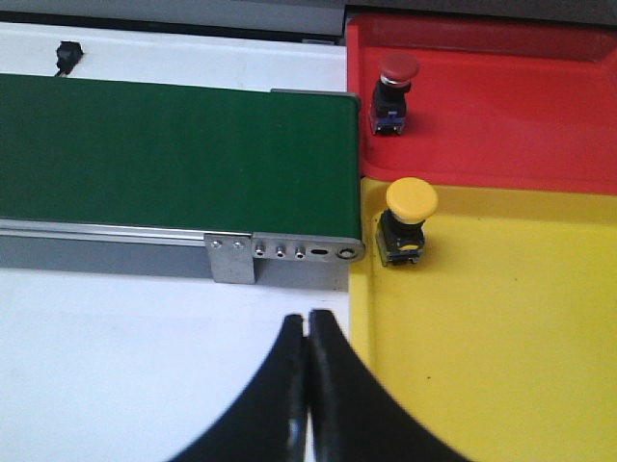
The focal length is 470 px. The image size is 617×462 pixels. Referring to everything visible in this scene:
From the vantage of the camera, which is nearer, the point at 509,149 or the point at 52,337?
the point at 52,337

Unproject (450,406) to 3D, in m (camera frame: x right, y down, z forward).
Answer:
(0.100, 0.129, 0.331)

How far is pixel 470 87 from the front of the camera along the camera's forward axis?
529 mm

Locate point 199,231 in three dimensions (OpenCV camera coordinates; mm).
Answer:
(-74, 8, 328)

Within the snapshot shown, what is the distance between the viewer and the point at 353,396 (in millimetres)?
77

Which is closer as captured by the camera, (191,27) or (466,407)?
(466,407)

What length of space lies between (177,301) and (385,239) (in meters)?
0.170

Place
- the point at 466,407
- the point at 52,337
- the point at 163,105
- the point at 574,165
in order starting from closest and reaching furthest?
the point at 466,407
the point at 52,337
the point at 163,105
the point at 574,165

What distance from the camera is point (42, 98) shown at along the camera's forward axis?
0.393m

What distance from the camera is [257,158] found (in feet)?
1.207

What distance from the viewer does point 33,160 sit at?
35.6cm

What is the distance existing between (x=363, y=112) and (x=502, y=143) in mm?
142

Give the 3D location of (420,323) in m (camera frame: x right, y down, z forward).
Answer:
(0.088, 0.080, 0.364)

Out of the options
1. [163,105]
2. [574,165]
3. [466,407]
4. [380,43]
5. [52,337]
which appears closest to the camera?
[466,407]

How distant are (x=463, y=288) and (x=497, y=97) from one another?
246 mm

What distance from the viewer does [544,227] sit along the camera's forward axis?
41.9cm

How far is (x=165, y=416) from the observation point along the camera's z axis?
1.059 feet

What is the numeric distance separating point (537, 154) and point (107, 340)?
1.383 ft

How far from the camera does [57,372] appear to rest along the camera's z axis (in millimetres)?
337

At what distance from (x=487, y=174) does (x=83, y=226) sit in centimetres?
35.1

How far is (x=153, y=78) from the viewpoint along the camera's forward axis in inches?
20.57

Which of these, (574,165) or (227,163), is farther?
(574,165)

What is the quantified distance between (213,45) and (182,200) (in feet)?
0.960
